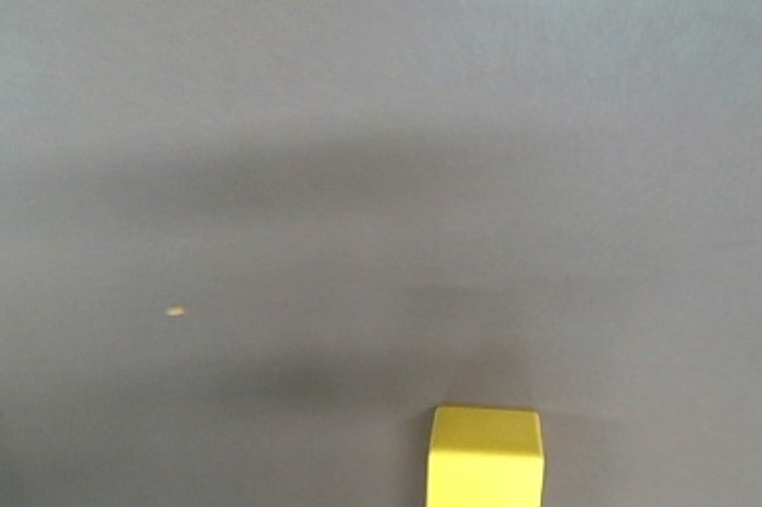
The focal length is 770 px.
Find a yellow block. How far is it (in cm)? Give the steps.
Location: (483, 478)
Endpoints: (426, 476), (544, 484)
Size in the image = sqrt((544 - 426)^2 + (484 - 476)^2) = 118 px
Real size ≈ 5.0 cm
Depth = focal length * real size / size in the image = 770 * 5.0 / 118 = 32.6 cm
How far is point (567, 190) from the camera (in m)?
0.34
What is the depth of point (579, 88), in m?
0.32
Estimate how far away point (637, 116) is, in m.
0.33
